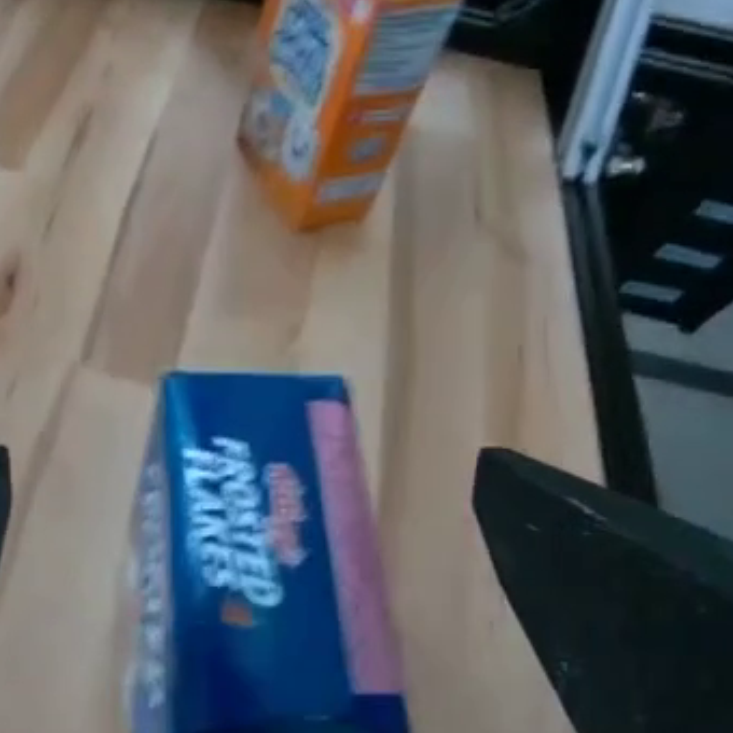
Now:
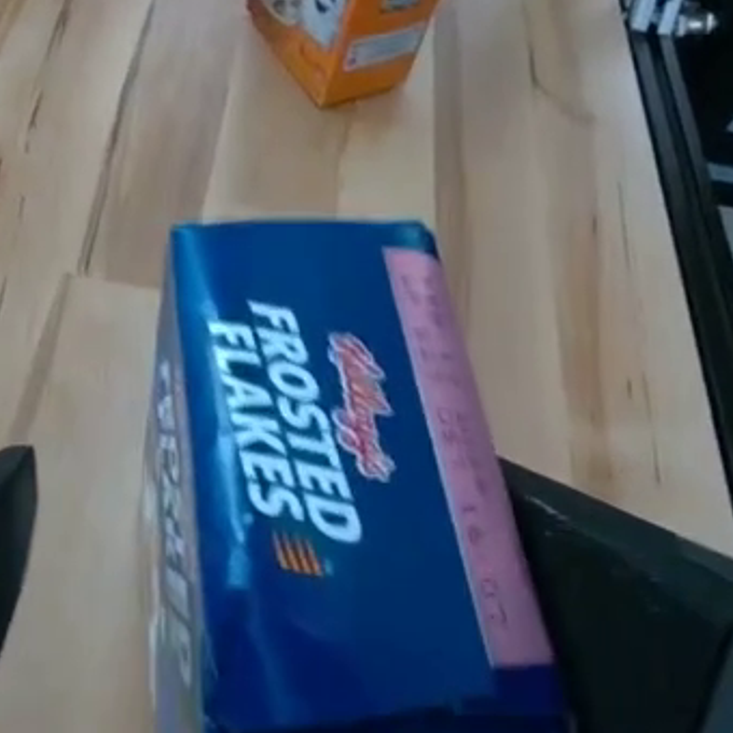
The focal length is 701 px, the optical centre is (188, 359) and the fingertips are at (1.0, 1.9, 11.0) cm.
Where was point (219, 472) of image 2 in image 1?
[185, 556]
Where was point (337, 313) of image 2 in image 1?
[273, 447]
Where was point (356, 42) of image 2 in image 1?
[326, 182]
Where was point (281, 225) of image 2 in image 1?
[241, 376]
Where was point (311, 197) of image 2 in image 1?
[284, 310]
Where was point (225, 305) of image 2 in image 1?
[197, 436]
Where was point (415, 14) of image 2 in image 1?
[375, 163]
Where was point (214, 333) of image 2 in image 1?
[187, 457]
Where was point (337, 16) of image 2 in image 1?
[309, 161]
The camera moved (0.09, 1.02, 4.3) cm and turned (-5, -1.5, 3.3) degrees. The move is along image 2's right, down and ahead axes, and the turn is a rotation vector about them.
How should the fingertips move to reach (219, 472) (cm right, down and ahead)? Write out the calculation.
Match in image 1: (185, 556)
Lens distortion: small
Corrected for the turn = (185, 556) rotated by (5, 1.5, -3.3) degrees = (213, 491)
Disparity in y = 491 - 472 = 19 px
Pixels from centre = 491 - 359 = 132 px
Depth = (focal length · move down - pixels from centre · move ahead) / disparity = (701 · 1.02 - 132 · 4.3) / 19 = (715.02 - 567.6) / 19 = 147.42 / 19 = 7.8 cm
Right of the camera = (x - centre x) · depth / focal length = (219 - 188) · 7.8 / 701 = 0.3 cm
Down from the camera = (y - centre y) · depth / focal length = (472 - 359) · 7.8 / 701 = 1.3 cm
From the fingertips = (right, down, depth) - fingertips = (0.3, 1.3, 7.8) - (1.0, 1.9, 11.0) = (-0.7, -0.6, -3.2) cm
Between the fingers? maybe
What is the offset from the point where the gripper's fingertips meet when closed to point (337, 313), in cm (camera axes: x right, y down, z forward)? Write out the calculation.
Match in image 1: (273, 447)
Lens distortion: small
Corrected for the turn = (273, 447) rotated by (5, 1.5, -3.3) degrees = (294, 380)
Disparity in y = 380 - 313 = 67 px
Pixels from centre = 380 - 359 = 21 px
Depth = (focal length · move down - pixels from centre · move ahead) / disparity = (701 · 1.02 - 21 · 4.3) / 67 = (715.02 - 90.3) / 67 = 624.72 / 67 = 9.3 cm
Right of the camera = (x - centre x) · depth / focal length = (337 - 188) · 9.3 / 701 = 2.0 cm
Down from the camera = (y - centre y) · depth / focal length = (313 - 359) · 9.3 / 701 = -0.6 cm
From the fingertips = (right, down, depth) - fingertips = (2.0, -0.6, 9.3) - (1.0, 1.9, 11.0) = (1.0, -2.5, -1.7) cm
Between the fingers? no
